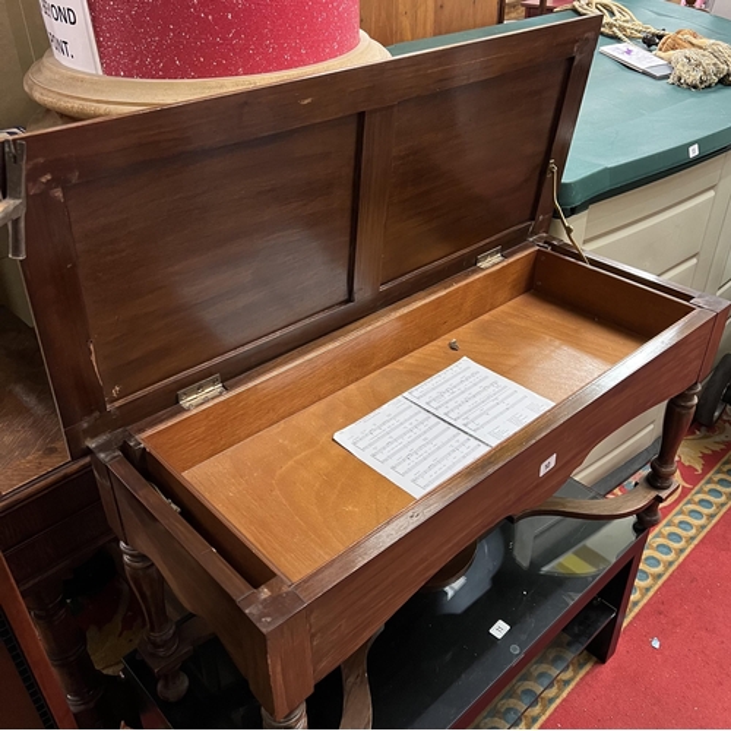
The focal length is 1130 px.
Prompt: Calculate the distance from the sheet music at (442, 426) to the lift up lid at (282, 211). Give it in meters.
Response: Roughly 0.41 m.

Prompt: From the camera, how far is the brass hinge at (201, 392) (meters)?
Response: Roughly 1.59 m.

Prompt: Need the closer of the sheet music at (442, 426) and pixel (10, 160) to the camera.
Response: Pixel (10, 160).

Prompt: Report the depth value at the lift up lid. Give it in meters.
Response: Roughly 1.55 m.

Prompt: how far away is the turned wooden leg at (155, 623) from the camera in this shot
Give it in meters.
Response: Roughly 1.65 m.

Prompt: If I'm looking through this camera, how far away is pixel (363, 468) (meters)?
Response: Roughly 1.64 m.

